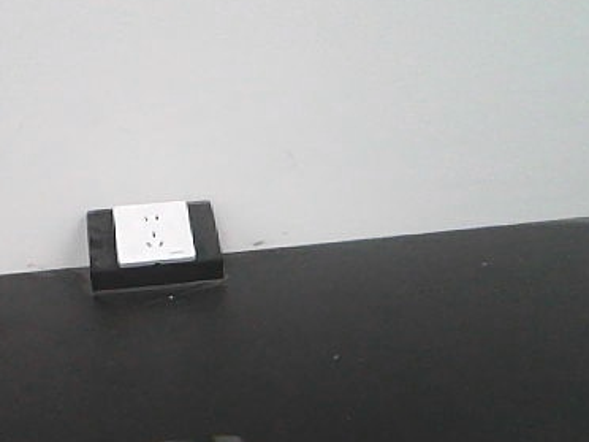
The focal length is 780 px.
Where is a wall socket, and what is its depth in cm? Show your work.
Pixel: (155, 243)
Edges: (116, 237), (190, 230)
Apparent size = √((190 − 116)² + (237 − 230)²) = 74 px
Actual size ≈ 8.2 cm
Distance = focal length × actual size ÷ apparent size = 780 × 8.2 ÷ 74 = 86.4 cm
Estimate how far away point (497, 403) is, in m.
0.572
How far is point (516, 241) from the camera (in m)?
0.902
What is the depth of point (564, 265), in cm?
82.3
